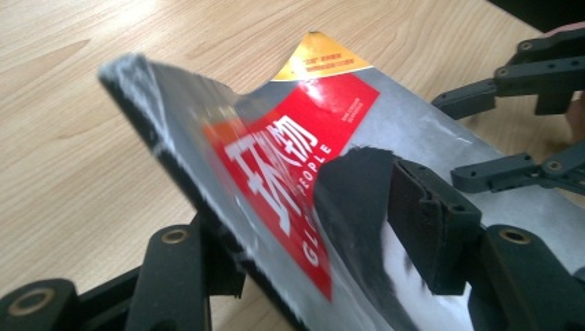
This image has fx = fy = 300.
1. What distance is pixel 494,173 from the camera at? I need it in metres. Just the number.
0.159
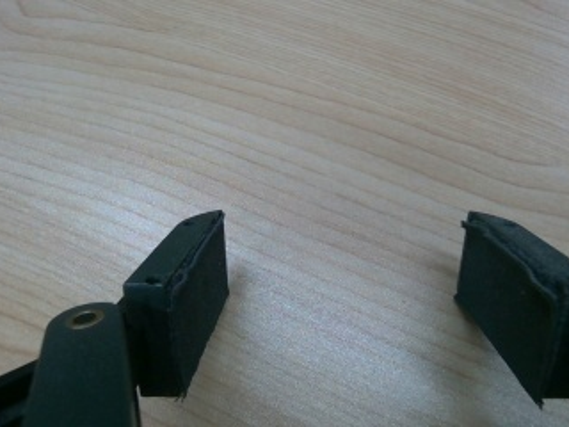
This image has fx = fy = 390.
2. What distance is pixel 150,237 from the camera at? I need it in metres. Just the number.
0.116
